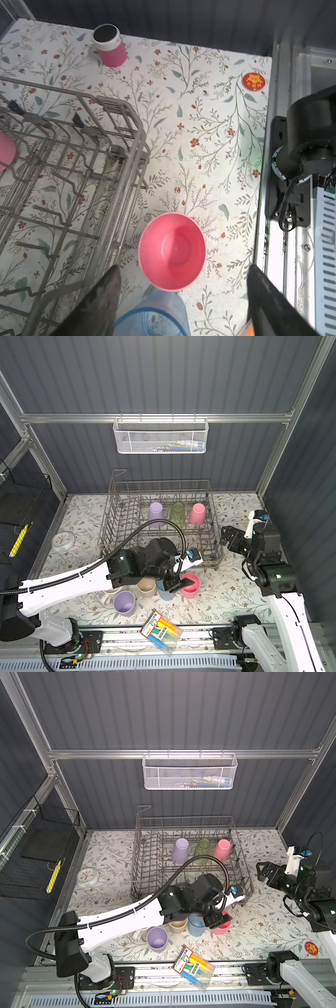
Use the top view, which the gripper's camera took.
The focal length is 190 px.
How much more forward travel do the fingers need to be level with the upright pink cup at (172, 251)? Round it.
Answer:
~16 centimeters
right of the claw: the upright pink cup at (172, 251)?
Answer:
No
